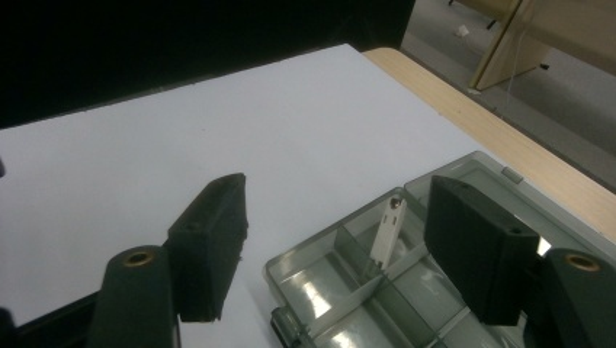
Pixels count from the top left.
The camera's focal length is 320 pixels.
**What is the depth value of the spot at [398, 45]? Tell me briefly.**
1.24 m or so.

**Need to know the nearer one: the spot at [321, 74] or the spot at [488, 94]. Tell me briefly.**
the spot at [321, 74]

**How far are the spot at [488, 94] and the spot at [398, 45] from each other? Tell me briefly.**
They're about 0.62 m apart.

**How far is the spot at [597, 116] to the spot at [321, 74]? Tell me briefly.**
Approximately 1.72 m.

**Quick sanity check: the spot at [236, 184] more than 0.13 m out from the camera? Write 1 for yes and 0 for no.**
0

